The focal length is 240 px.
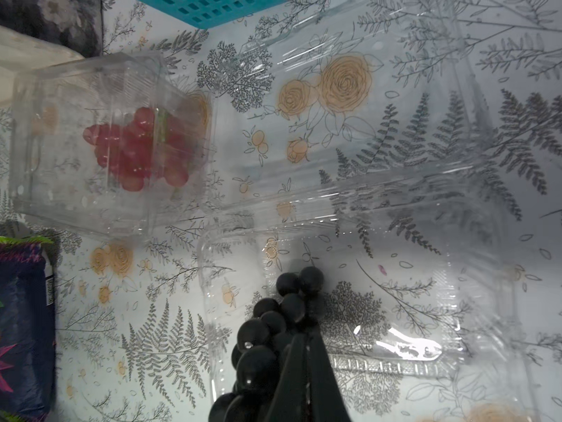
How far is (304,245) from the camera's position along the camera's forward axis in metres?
0.188

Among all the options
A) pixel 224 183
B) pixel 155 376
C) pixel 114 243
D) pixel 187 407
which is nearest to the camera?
pixel 224 183

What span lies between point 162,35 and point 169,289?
0.805 feet

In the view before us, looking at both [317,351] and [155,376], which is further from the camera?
[155,376]

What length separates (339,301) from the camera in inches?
6.89

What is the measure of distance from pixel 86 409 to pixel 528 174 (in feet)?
1.638

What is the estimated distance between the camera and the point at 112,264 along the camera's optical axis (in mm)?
296

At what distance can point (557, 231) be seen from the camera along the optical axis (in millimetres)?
118

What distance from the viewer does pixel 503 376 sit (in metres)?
0.129

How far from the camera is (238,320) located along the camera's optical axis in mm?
216

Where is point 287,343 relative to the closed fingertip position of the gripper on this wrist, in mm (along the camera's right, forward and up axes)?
(-6, 38, -18)

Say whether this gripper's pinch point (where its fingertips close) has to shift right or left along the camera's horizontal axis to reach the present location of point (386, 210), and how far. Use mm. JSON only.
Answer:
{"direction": "right", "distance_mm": 65}

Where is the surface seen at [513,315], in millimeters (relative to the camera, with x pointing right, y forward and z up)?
(139, 127, -59)

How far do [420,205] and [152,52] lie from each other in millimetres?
301

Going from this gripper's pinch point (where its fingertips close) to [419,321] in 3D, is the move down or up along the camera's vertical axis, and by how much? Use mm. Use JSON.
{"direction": "down", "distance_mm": 18}

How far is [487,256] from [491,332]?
0.142ft

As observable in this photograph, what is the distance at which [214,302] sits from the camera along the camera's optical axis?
0.229 metres

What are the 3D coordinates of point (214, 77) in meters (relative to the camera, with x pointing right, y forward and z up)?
(-0.061, 0.230, 0.116)

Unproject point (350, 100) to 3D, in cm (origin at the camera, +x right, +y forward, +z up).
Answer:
(5.2, 17.1, 7.7)

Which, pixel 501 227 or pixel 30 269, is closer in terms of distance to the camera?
pixel 501 227

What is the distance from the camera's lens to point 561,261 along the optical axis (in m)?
0.117

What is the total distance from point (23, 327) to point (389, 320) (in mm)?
434

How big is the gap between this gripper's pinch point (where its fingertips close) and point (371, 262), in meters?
0.091

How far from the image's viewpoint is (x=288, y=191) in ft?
0.638

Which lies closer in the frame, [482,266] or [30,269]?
[482,266]

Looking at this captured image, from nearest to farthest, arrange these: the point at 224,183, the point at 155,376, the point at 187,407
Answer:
the point at 224,183 < the point at 187,407 < the point at 155,376

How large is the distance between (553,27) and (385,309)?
18.6cm
